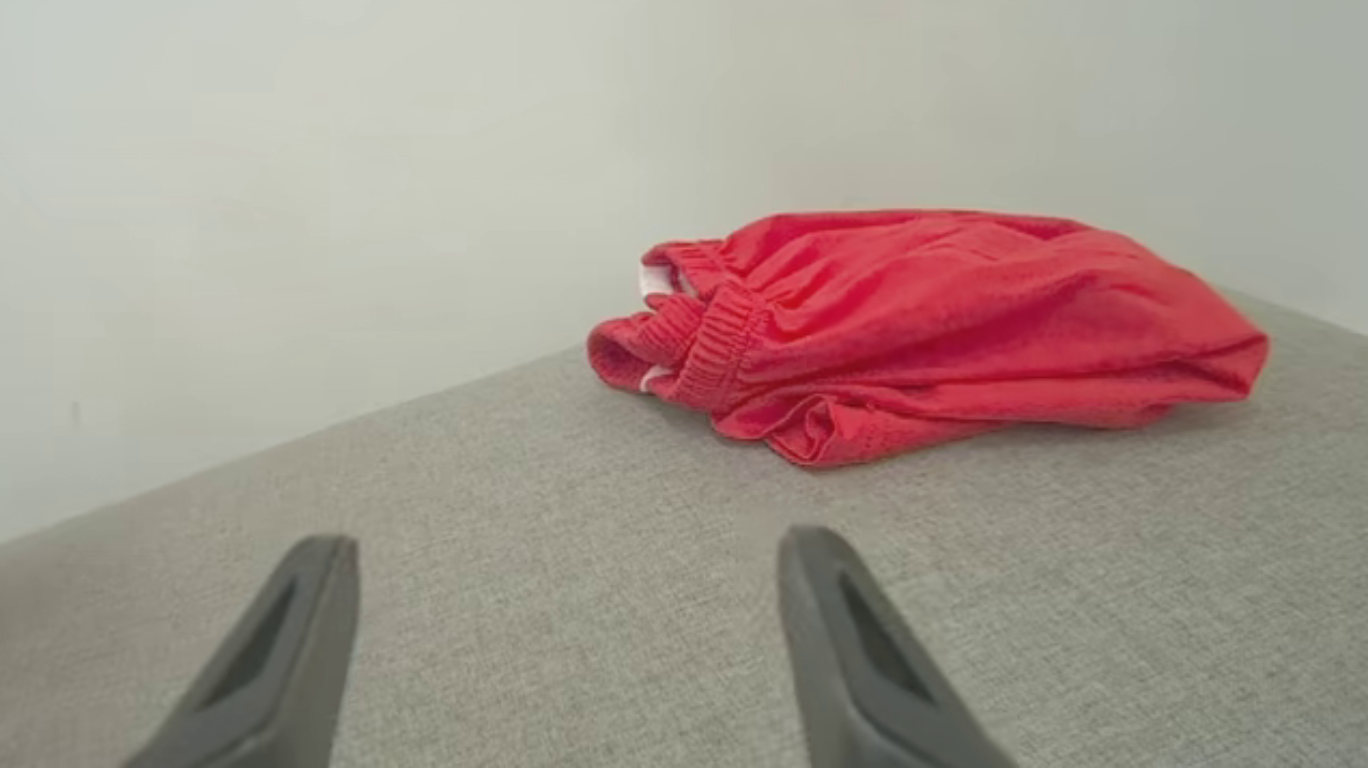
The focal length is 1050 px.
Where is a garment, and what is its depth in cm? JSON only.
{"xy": [867, 332], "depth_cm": 30.9}
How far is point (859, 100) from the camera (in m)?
0.614
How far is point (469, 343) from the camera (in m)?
0.626
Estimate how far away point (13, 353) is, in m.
0.570
